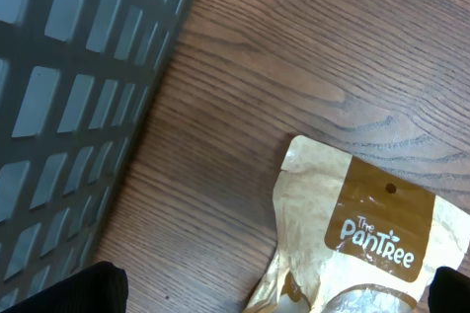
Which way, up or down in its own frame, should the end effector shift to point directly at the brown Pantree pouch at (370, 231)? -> down
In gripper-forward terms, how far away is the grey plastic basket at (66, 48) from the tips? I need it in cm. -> 5 cm
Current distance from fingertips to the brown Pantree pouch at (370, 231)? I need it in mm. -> 131 mm
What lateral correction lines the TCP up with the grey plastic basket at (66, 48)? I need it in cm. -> left 7 cm
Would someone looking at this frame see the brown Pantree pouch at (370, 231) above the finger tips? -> yes
